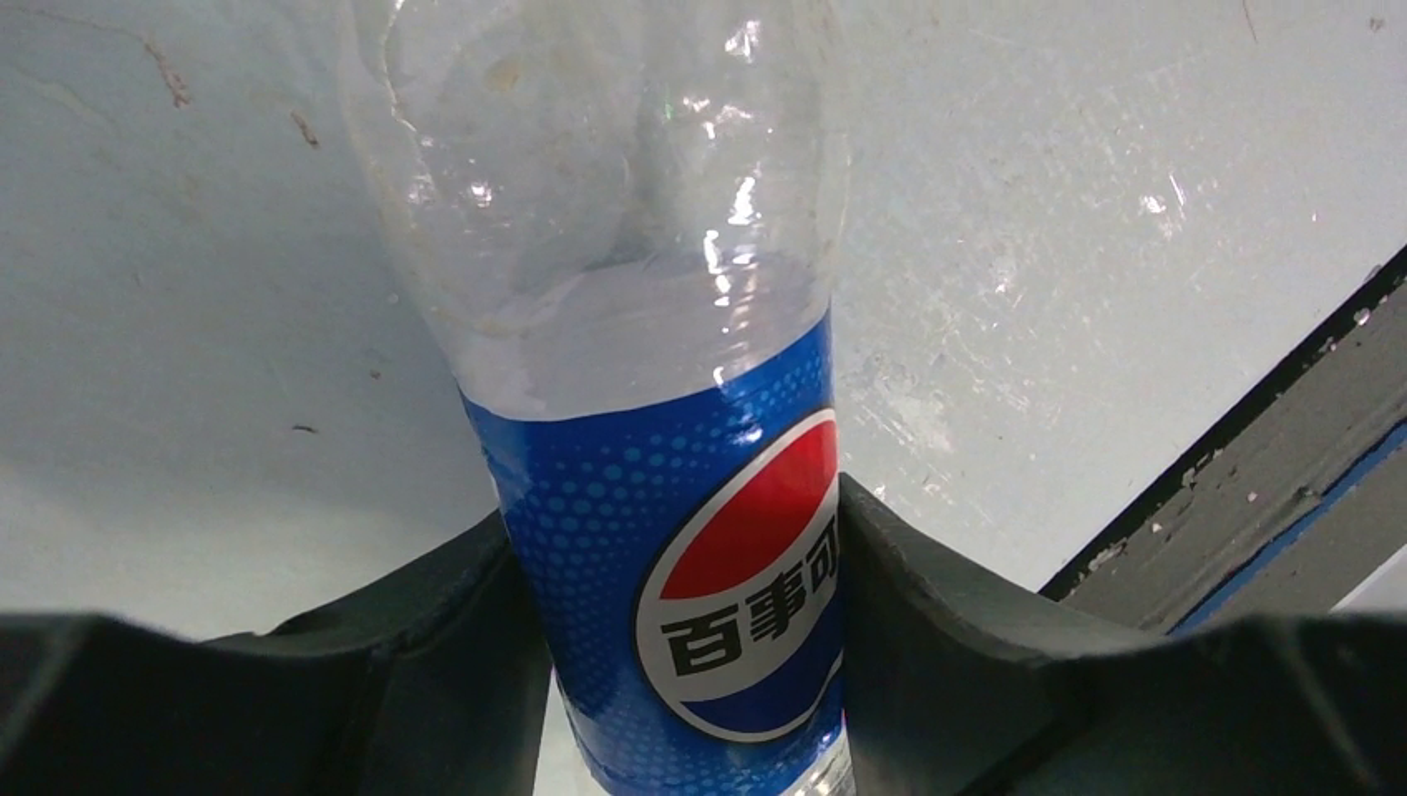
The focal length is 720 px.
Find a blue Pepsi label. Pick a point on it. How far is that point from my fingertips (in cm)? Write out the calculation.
Where the fingertips would meet: at (696, 484), depth ~ 14.9 cm
Blue Pepsi label: at (666, 498), depth ~ 9.2 cm
Forward = object depth - fingertip depth = 9.2 - 14.9 = -5.7 cm
Right of the fingertips ~ -0.3 cm
Down from the fingertips ~ -0.5 cm
Straight-line distance = sqrt(forward**2 + right**2 + down**2) = sqrt((-5.7)**2 + (-0.3)**2 + (-0.5)**2) = 5.7 cm
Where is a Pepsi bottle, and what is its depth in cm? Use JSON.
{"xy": [598, 140], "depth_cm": 12.0}
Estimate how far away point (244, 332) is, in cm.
12.1
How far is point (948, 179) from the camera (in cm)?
14.9
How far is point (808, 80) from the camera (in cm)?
13.1
